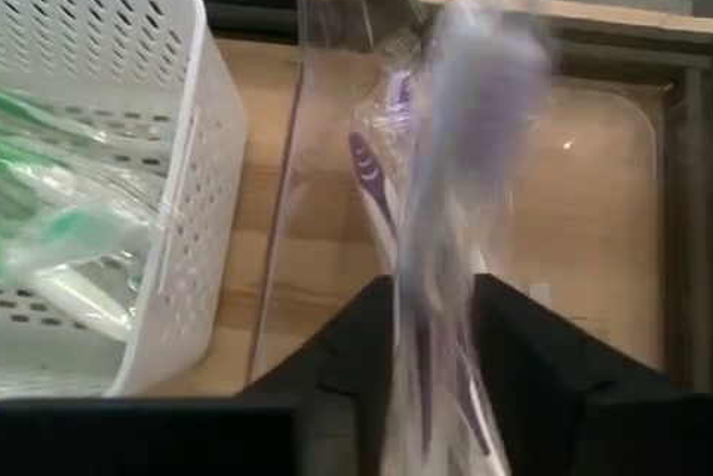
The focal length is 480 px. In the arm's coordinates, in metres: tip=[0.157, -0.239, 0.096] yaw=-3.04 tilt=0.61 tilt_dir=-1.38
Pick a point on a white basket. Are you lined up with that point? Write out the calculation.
White basket: pixel (70, 25)
Where the gripper would land if it went straight down: (432, 310)
Error right in the image: about -0.147 m
Error up in the image: about 0.109 m
Image right, in the arm's axes = (cos(yaw), sin(yaw)) = (cos(-3.04), sin(-3.04)) = (-0.995, -0.101)
Image up, in the arm's axes = (-sin(yaw), cos(yaw)) = (0.101, -0.995)
Move = error right * image right + error up * image up = -0.147 * (-0.995, -0.101) + 0.109 * (0.101, -0.995) = (0.157, -0.094) m
New position = tip + move = (0.157, -0.239) + (0.157, -0.094) = (0.314, -0.333) m
Distance to move = sqrt(0.157^2 + (-0.094)^2) = 0.183 m
Lined up (within 0.02 m)? 0.183 >= 0.02, so no
